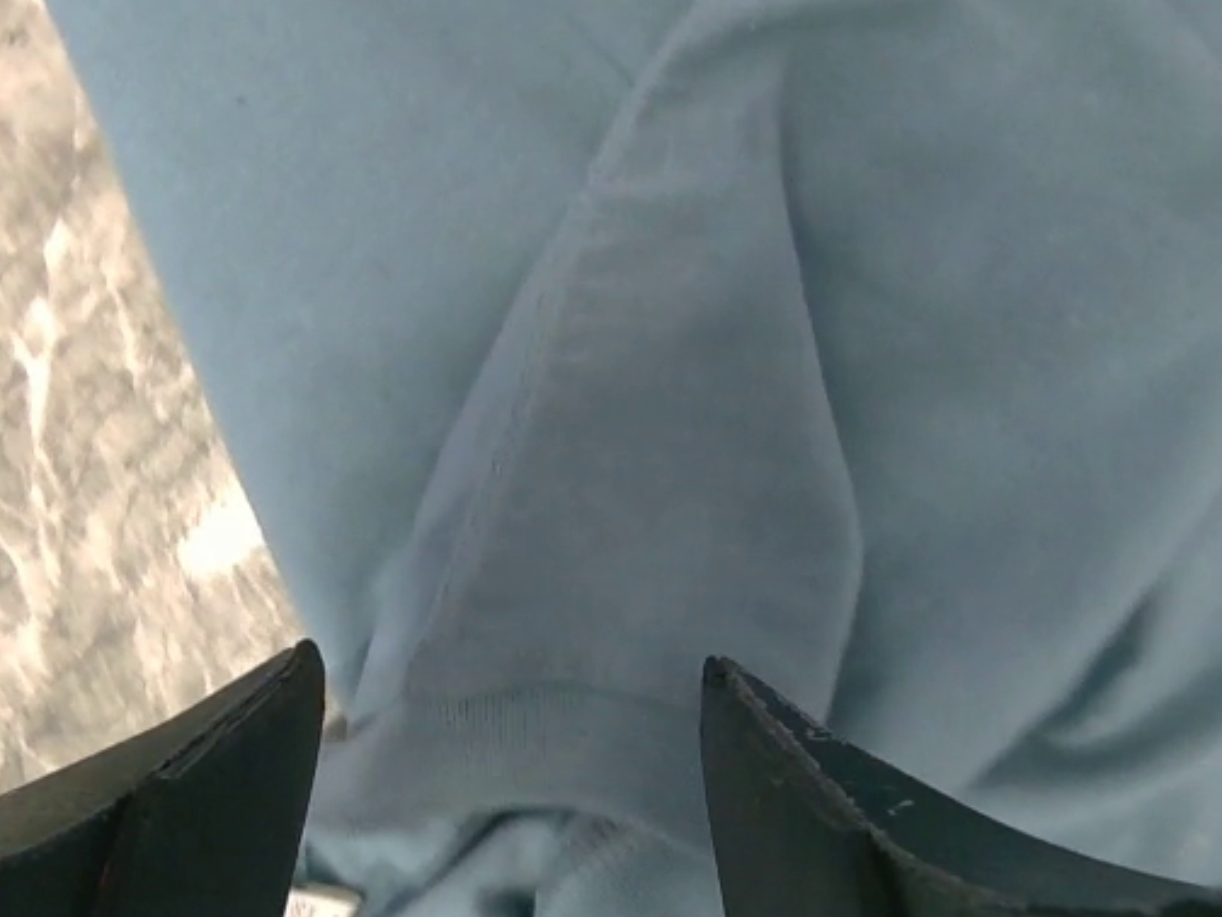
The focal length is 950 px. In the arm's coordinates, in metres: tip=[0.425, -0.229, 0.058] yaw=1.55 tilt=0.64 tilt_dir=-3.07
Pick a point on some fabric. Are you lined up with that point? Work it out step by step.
Fabric: at (832, 331)
Where the gripper would land, going straight down: (518, 647)
Gap right in the image ≈ 0.053 m
Gap up in the image ≈ 0.052 m
Image right, in the arm's axes = (cos(yaw), sin(yaw)) = (cos(1.55), sin(1.55)) = (0.021, 1.000)
Image up, in the arm's axes = (-sin(yaw), cos(yaw)) = (-1.000, 0.021)
Move = gap right · image right + gap up · image up = 0.053 · (0.021, 1.000) + 0.052 · (-1.000, 0.021) = (-0.051, 0.054) m
Goal = tip + move = (0.425, -0.229) + (-0.051, 0.054) = (0.374, -0.175) m
Length of the move = √((-0.051)² + 0.054²) = 0.074 m
Lined up (within 0.02 m)? 0.074 ≥ 0.02, so no
